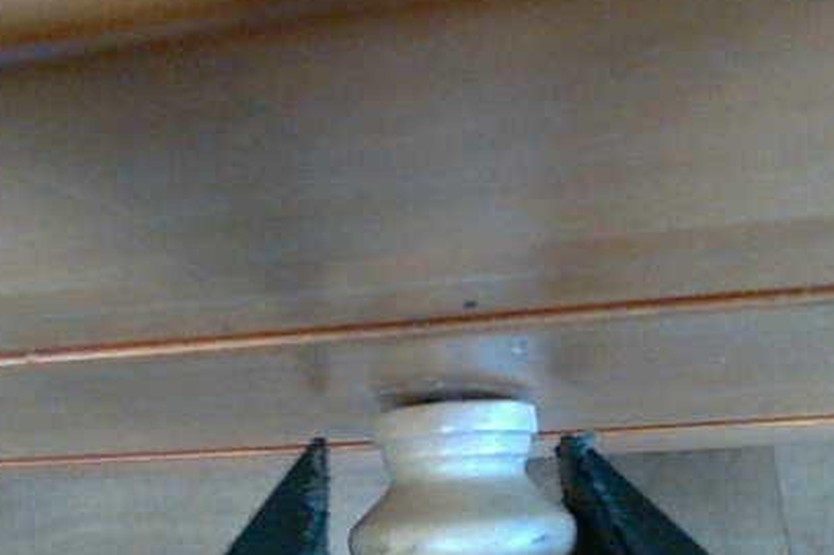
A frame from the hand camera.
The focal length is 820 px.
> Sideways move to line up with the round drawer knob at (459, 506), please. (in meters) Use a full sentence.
The side offset from the fingertips to the round drawer knob at (459, 506) works out to 0.002m right.
